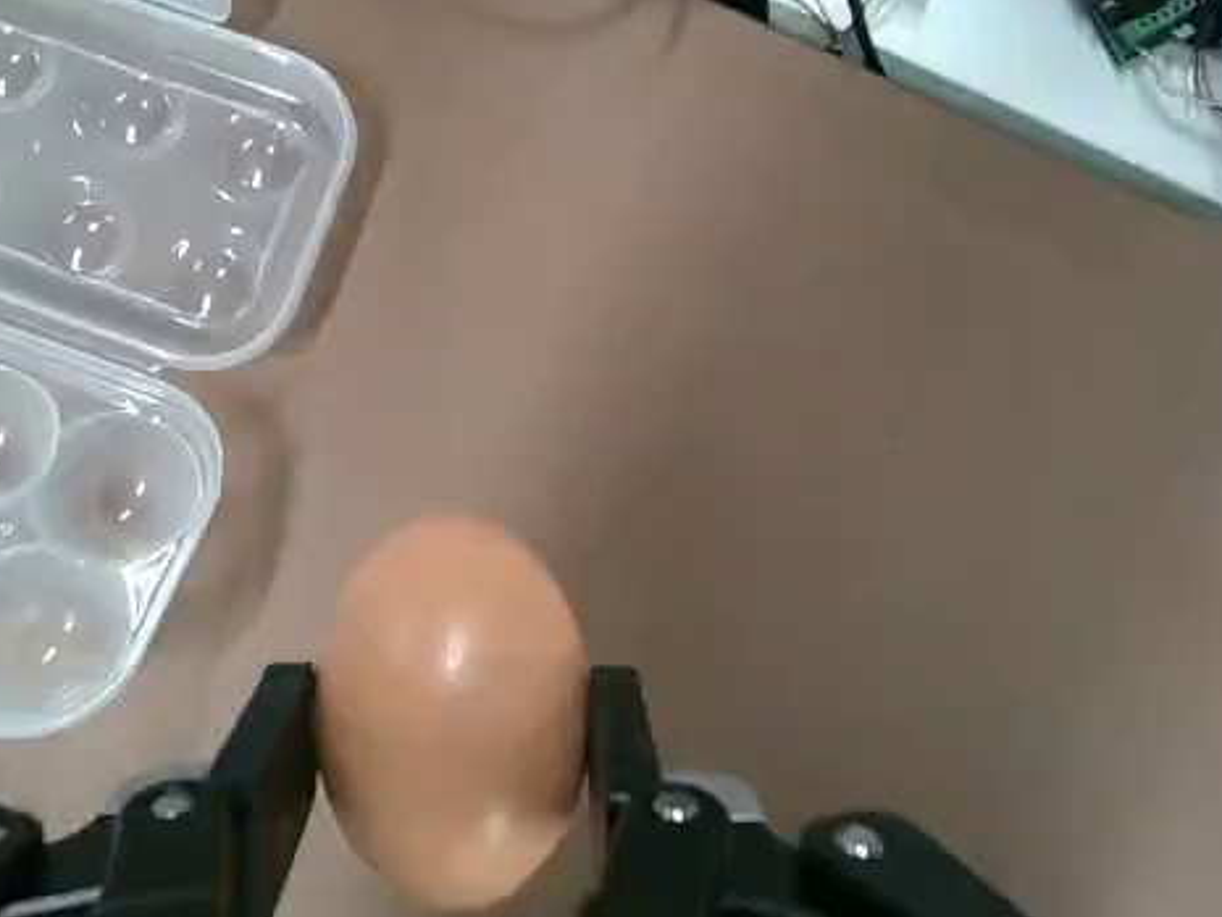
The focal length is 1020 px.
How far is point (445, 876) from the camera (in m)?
0.146
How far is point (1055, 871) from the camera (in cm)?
34.2
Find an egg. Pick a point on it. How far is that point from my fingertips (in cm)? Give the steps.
Where the fingertips would meet: pixel (454, 715), depth ≈ 15.6 cm
Egg: pixel (455, 660), depth ≈ 14.4 cm
Ahead = object depth − fingertip depth = 14.4 − 15.6 = -1.2 cm
Right of the fingertips ≈ 0.1 cm
Down from the fingertips ≈ -1.2 cm
Distance = √(ahead² + right² + down²) = √((-1.2)² + 0.1² + (-1.2)²) = 1.7 cm
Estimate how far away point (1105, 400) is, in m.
0.360
